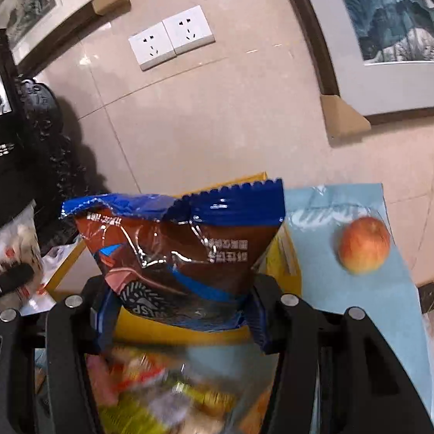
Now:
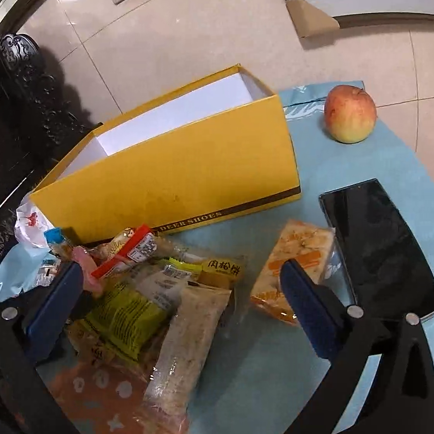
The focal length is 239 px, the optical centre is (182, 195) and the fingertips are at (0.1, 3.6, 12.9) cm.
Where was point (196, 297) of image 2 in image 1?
[196, 423]
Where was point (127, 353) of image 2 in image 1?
out of view
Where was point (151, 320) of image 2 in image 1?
out of view
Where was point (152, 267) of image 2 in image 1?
[161, 389]
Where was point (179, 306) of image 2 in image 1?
[183, 428]
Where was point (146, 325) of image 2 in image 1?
out of view
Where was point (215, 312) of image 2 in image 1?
out of view
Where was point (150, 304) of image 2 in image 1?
[158, 422]
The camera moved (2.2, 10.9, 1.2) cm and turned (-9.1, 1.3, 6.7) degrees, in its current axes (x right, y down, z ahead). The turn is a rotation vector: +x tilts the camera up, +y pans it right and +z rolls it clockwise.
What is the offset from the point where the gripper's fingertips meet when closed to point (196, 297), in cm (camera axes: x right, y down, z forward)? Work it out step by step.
Match in image 1: (196, 423)
Lens distortion: too large to triangulate
Depth ≈ 15.6 cm
Right of the camera ≈ 1.0 cm
Down from the camera ≈ 7.2 cm
Offset = (right, down, depth) - fingertips = (1.0, 7.2, 15.6) - (0.1, 3.6, 12.9) = (0.9, 3.6, 2.7) cm
Between the fingers? no
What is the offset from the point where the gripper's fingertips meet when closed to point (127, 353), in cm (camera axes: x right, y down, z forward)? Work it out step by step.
Match in image 1: out of view, so can't triangulate
Depth ≈ 15.0 cm
Right of the camera ≈ -4.2 cm
Down from the camera ≈ 12.2 cm
Offset = (right, down, depth) - fingertips = (-4.2, 12.2, 15.0) - (0.1, 3.6, 12.9) = (-4.3, 8.6, 2.1) cm
Between the fingers? no
